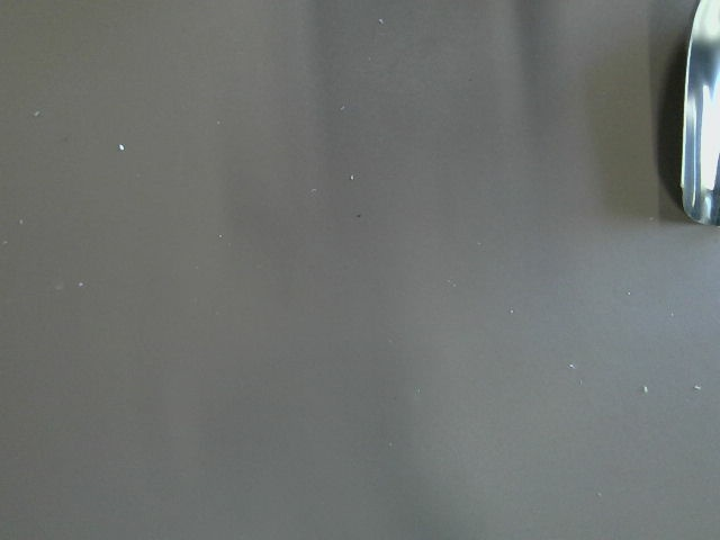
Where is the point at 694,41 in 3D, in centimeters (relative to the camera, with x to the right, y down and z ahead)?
(16.9, -11.5, 26.2)

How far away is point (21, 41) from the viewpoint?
32.9 cm

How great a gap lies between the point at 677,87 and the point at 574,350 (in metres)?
0.16

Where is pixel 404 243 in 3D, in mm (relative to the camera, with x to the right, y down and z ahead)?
(25, -15, 308)

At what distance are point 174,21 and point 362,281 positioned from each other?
0.20 meters

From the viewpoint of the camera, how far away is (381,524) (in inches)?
12.08

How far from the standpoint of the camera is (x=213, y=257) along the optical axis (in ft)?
1.04

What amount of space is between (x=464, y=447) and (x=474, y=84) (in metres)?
0.21

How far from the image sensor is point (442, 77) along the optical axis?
0.31 meters

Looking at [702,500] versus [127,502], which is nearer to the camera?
[702,500]

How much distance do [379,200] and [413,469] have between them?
160 mm

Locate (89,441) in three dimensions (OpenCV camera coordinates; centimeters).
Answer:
(-16.9, 10.8, 32.2)

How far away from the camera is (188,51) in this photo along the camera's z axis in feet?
1.05

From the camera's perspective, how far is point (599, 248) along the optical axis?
29.9 cm

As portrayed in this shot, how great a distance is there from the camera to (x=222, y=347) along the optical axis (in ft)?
1.04

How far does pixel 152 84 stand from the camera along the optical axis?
322 mm

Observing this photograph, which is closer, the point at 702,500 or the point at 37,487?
the point at 702,500

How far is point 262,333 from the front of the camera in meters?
0.31

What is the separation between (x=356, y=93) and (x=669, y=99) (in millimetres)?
181

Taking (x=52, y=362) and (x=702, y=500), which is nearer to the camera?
(x=702, y=500)

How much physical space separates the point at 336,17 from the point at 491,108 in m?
0.11
